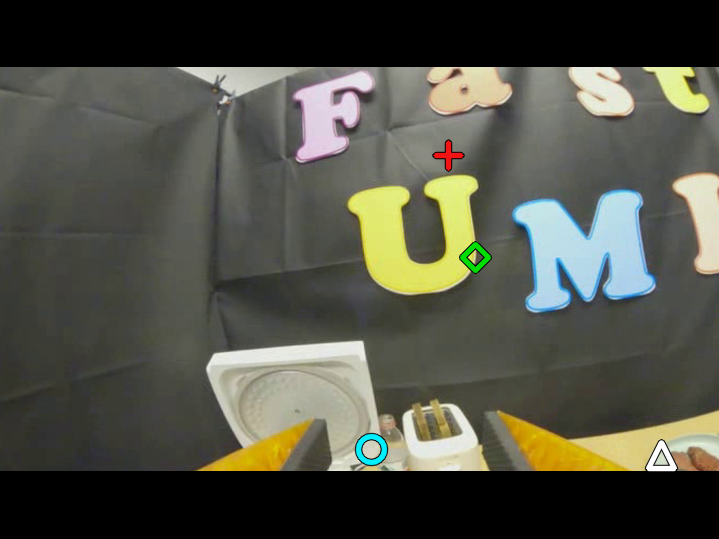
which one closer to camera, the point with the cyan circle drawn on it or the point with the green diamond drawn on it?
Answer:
It looks like the point with the cyan circle drawn on it is nearer.
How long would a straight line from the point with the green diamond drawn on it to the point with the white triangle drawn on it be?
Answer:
Close to 73.9 centimeters.
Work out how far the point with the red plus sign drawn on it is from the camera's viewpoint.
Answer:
Maybe 92.1 centimeters.
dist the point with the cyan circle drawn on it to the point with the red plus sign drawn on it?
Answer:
My estimate is 86.4 centimeters.
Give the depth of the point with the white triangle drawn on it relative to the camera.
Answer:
It's about 39.4 centimeters away.
